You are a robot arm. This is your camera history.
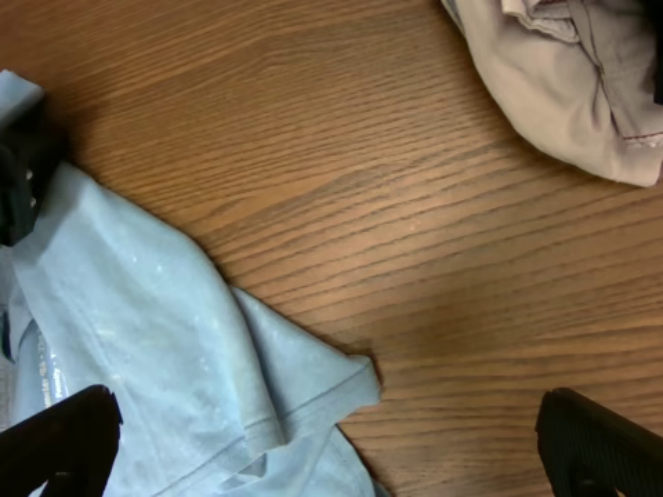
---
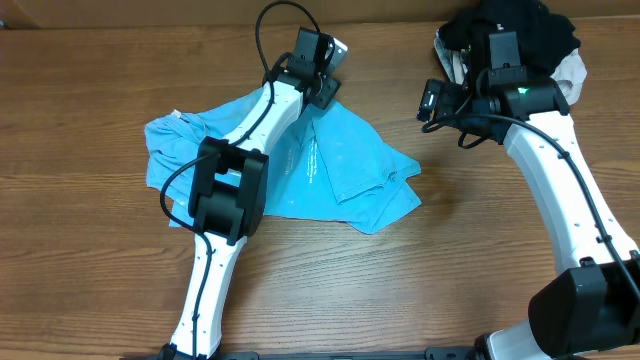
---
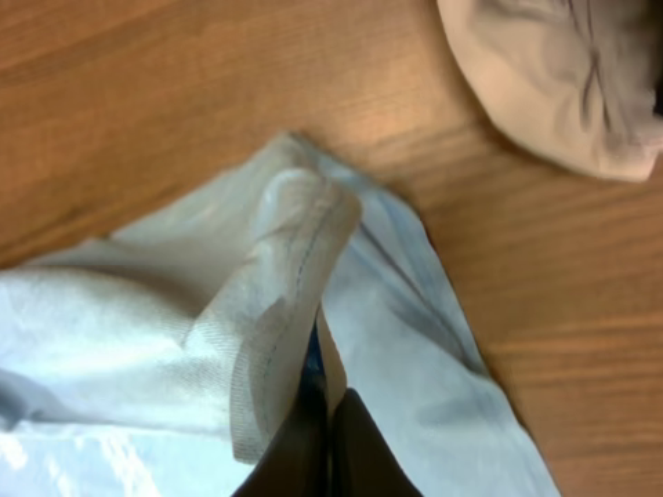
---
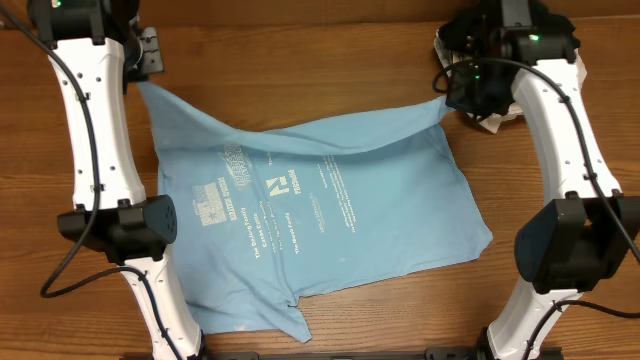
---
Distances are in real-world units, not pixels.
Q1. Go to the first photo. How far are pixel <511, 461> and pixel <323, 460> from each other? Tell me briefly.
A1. Estimated: 11.1cm.

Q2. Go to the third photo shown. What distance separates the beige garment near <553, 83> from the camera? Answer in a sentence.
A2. That's 18.1cm.

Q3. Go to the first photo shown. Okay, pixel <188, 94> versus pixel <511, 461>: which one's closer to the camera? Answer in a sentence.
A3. The nearer one is pixel <511, 461>.

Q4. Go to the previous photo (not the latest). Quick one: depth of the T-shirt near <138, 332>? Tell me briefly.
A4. Roughly 26.3cm.

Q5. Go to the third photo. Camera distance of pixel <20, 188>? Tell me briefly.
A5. Roughly 29.0cm from the viewpoint.

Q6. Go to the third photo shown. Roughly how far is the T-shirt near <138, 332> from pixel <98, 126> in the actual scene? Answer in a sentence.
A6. It comes to 12.8cm.

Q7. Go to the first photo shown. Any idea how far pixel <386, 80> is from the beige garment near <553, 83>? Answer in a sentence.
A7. That's roughly 10.0cm.

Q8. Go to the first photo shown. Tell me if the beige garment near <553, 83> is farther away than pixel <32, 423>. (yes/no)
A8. Yes

